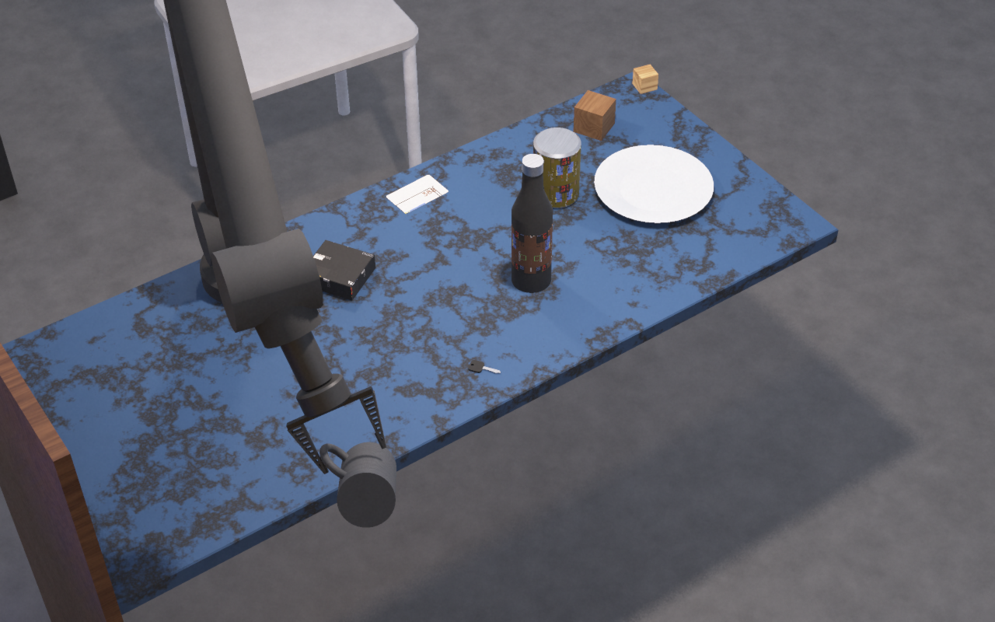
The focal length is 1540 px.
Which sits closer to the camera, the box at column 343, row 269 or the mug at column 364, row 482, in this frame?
The mug

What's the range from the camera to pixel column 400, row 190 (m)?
About 2.47m

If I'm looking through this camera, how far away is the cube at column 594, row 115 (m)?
About 2.53m

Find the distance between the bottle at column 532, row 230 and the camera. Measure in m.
About 2.21m

